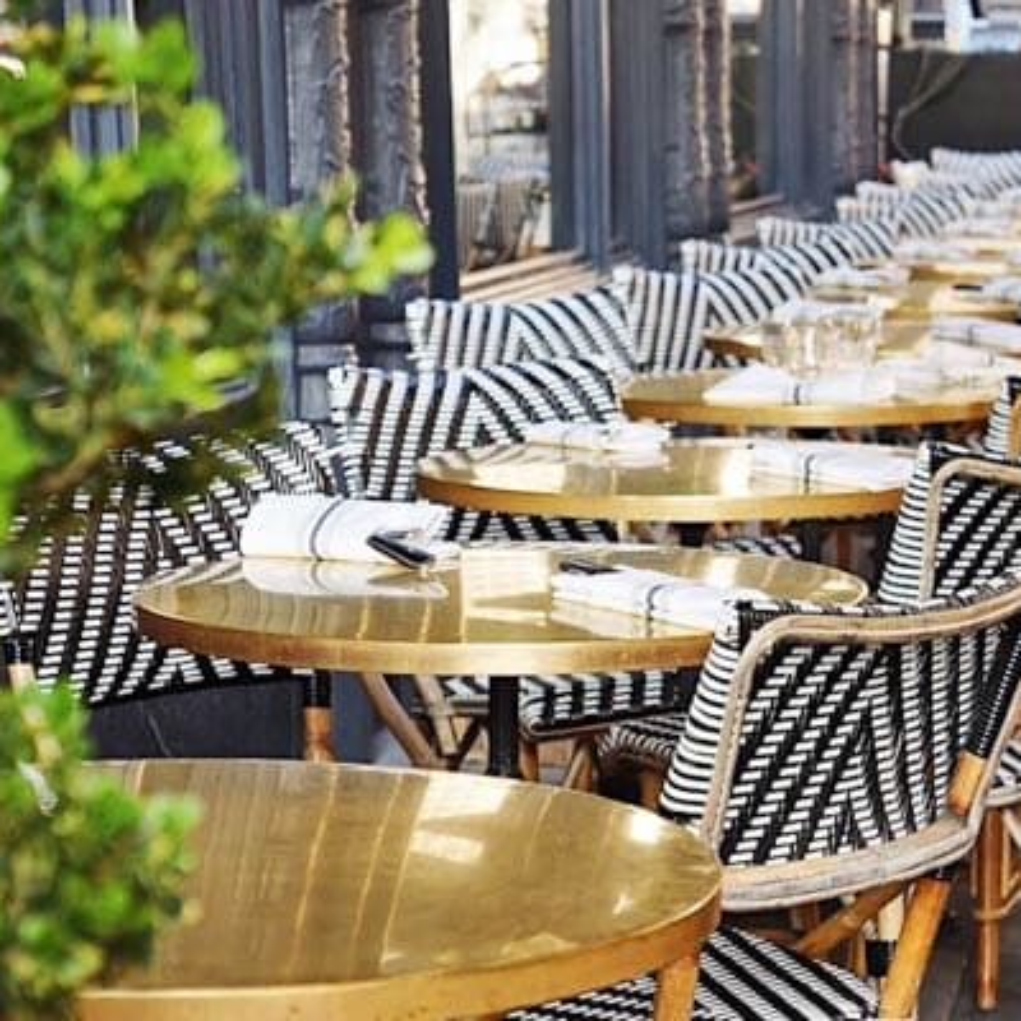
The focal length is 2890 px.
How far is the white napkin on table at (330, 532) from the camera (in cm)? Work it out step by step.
Endpoints: (242, 523), (440, 533)
Real size ~ 24.5 cm
Size in the image = sqrt((440 - 242)**2 + (533 - 523)**2) = 198 px
Distance from the camera = focal length * real size / size in the image = 2890 * 24.5 / 198 = 357.6 cm
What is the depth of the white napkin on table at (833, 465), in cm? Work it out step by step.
Endpoints: (752, 456), (913, 471)
Real size ~ 24.5 cm
Size in the image = sqrt((913 - 752)**2 + (471 - 456)**2) = 162 px
Distance from the camera = focal length * real size / size in the image = 2890 * 24.5 / 162 = 437.1 cm
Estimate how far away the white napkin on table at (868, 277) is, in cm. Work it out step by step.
Endpoints: (815, 277), (909, 277)
Real size ~ 26.7 cm
Size in the image = 909 - 815 = 94 px
Distance from the camera = focal length * real size / size in the image = 2890 * 26.7 / 94 = 820.9 cm
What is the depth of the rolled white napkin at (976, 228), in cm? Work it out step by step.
Endpoints: (945, 230), (1016, 232)
Real size ~ 26.3 cm
Size in the image = sqrt((1016 - 945)**2 + (232 - 230)**2) = 71 px
Distance from the camera = focal length * real size / size in the image = 2890 * 26.3 / 71 = 1070.5 cm
